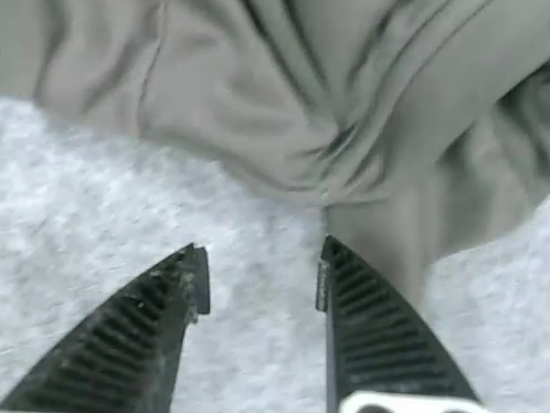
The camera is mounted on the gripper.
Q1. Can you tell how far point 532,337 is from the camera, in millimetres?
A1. 219 mm

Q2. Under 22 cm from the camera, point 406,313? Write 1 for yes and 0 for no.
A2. 1

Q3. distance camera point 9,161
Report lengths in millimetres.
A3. 153 mm

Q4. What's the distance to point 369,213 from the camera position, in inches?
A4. 6.7 in

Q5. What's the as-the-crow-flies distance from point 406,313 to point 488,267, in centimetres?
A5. 10.9 cm

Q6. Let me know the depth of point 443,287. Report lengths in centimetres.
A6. 20.0 cm

